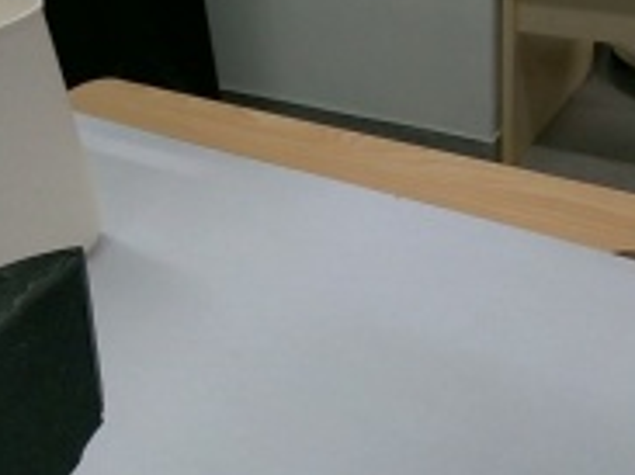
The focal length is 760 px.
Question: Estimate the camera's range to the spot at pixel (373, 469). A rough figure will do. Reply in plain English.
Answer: It's 0.3 meters away.

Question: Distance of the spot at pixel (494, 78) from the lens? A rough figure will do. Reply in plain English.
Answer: 1.5 meters, roughly.

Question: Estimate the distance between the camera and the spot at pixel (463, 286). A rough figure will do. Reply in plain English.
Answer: It's roughly 0.4 meters from the lens.

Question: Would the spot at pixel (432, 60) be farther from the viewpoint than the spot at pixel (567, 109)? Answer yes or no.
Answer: No.

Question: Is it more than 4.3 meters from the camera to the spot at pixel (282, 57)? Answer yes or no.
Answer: No.

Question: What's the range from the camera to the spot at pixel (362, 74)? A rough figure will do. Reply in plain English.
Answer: It's about 1.7 meters away.

